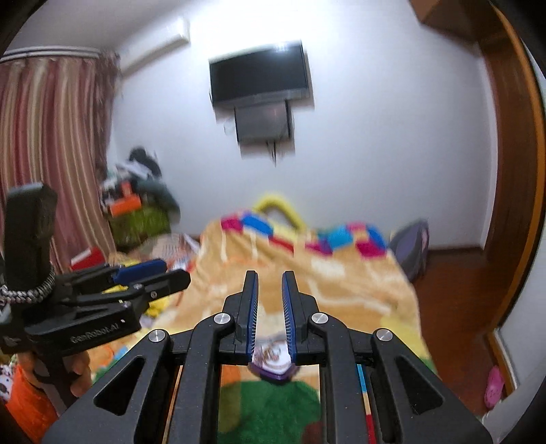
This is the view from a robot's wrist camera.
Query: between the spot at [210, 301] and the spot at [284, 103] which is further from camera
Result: the spot at [284, 103]
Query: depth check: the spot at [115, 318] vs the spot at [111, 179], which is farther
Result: the spot at [111, 179]
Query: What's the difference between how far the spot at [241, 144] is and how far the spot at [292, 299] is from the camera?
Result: 4.8 feet
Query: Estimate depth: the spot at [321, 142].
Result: 4.6 feet
